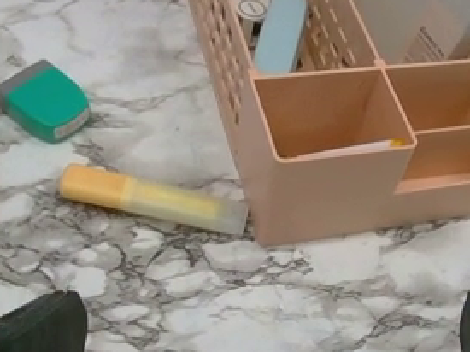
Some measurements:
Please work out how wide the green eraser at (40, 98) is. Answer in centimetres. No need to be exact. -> 6 centimetres
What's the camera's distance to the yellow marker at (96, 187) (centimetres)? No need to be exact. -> 41 centimetres
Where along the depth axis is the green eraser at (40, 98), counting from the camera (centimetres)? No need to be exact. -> 44 centimetres
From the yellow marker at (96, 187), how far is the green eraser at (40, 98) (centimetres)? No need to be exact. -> 8 centimetres
